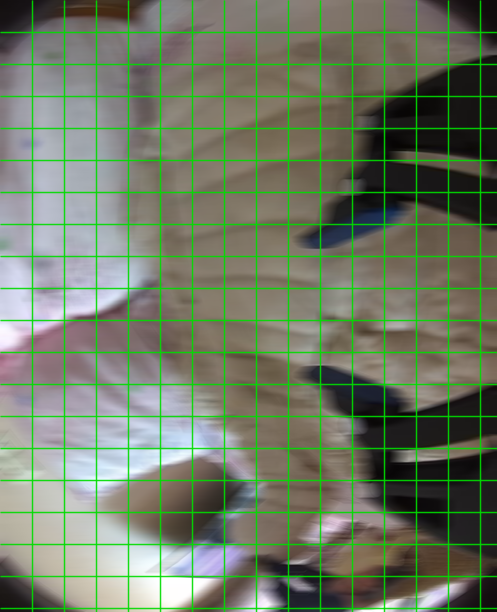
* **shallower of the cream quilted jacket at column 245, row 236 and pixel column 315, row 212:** pixel column 315, row 212
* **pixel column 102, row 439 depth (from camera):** 309 millimetres
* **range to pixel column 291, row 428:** 298 millimetres
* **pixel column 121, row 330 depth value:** 336 millimetres
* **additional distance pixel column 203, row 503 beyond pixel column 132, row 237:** 417 millimetres
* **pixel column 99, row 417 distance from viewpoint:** 303 millimetres
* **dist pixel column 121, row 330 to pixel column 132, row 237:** 153 millimetres
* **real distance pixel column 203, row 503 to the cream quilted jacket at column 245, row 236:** 993 millimetres
